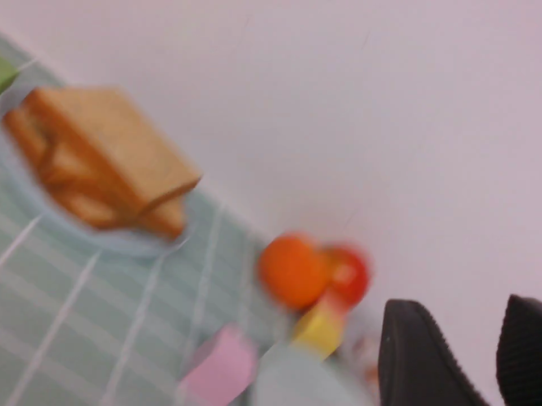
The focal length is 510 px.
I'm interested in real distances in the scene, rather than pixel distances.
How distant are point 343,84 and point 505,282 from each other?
0.33 meters

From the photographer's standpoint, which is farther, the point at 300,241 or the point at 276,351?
the point at 300,241

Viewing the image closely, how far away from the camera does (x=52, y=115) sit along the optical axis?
366 millimetres

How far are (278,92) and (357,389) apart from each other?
32.7 centimetres

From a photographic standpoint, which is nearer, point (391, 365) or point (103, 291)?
point (391, 365)

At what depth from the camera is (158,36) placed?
520 mm

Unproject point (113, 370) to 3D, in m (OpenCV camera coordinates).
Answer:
(-0.097, 0.103, 0.313)

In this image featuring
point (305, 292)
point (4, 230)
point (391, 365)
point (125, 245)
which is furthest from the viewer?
point (305, 292)

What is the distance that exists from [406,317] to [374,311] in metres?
0.57

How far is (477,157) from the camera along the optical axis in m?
0.58

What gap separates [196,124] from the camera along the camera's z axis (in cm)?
55.5

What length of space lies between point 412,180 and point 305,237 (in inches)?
5.64

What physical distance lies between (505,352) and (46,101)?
349mm

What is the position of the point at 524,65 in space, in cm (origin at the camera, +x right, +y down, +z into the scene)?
(26.4, -14.3, 53.8)

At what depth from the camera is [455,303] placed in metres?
0.65

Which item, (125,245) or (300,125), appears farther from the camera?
(300,125)

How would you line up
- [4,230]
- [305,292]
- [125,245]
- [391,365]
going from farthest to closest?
[305,292] > [125,245] > [4,230] > [391,365]

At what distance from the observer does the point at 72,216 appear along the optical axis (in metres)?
0.36

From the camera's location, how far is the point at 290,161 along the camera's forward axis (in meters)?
0.57

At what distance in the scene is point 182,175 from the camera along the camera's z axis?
0.43 meters

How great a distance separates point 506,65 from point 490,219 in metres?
0.18

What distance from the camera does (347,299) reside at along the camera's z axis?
1.848ft

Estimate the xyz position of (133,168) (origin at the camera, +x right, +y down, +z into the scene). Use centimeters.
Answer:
(-10.3, -2.6, 38.2)
